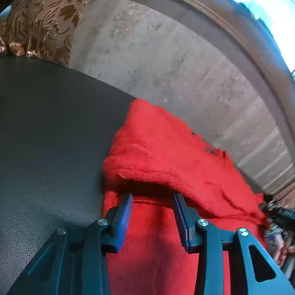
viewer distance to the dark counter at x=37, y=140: 130 mm
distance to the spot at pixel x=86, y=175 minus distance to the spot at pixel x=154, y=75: -202 mm
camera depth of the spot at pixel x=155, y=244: 107 mm
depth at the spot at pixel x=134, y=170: 115 mm
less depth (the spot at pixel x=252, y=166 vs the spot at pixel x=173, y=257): the spot at pixel x=173, y=257
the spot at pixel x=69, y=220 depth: 99 mm
